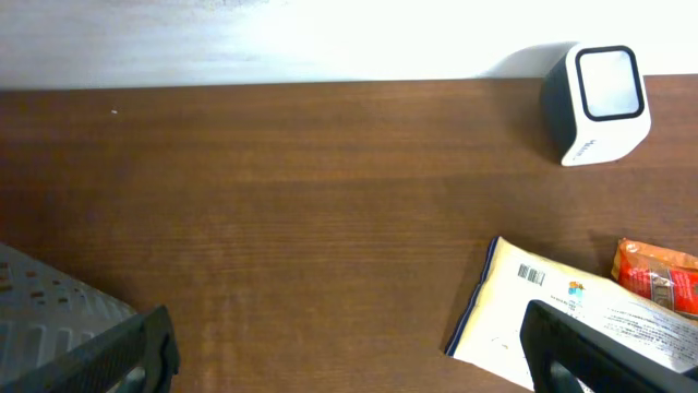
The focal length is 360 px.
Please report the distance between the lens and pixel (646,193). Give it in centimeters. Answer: About 42.4 centimeters
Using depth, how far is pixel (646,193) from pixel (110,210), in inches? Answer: About 25.2 inches
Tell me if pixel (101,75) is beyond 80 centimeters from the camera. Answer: Nope
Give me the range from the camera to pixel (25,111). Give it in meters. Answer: About 0.464 meters
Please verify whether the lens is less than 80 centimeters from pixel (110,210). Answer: Yep
